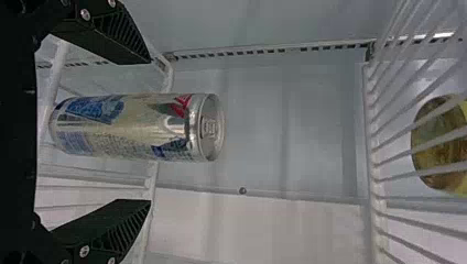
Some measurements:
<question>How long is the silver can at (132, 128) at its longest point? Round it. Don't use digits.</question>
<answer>Six inches</answer>
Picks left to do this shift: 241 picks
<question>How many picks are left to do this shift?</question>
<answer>241 picks</answer>
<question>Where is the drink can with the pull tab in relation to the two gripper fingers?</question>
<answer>Between them</answer>
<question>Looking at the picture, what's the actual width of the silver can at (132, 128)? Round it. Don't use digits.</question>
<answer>Two inches</answer>
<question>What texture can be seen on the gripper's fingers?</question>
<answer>Parallel ridges</answer>
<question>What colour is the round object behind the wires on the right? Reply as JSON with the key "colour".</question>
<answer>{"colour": "gold"}</answer>
